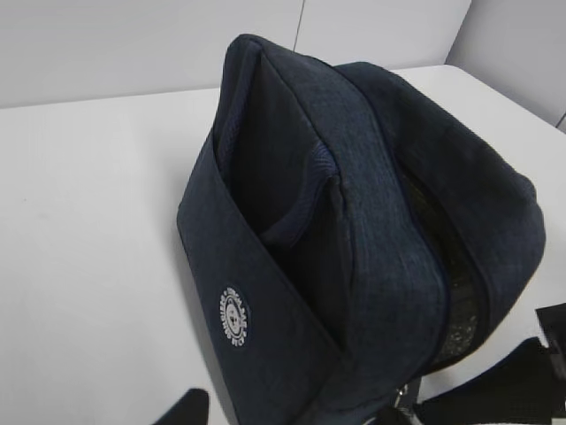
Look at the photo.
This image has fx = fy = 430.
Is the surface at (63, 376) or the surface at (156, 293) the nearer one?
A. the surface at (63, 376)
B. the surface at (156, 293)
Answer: A.
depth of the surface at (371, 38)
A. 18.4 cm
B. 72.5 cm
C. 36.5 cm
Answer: B.
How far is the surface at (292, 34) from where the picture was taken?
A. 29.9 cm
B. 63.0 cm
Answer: B.
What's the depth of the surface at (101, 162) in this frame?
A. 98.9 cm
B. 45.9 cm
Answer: B.
